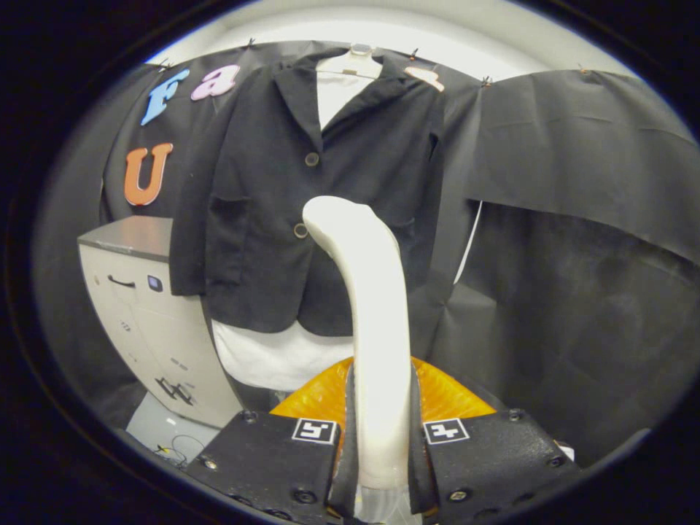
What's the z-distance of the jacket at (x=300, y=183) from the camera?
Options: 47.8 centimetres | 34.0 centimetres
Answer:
34.0 centimetres
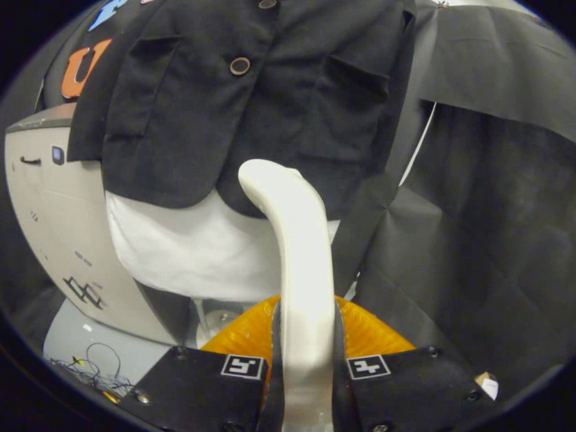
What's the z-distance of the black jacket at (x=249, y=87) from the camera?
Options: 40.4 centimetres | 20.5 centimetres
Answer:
20.5 centimetres
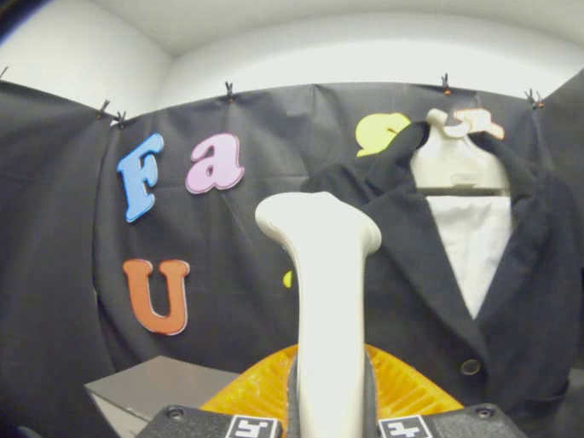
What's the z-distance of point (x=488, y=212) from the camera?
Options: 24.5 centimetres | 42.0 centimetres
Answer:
24.5 centimetres
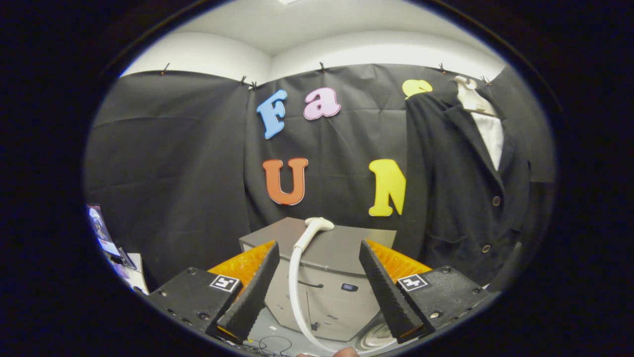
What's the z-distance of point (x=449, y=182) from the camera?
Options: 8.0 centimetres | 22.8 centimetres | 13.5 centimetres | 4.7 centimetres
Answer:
22.8 centimetres
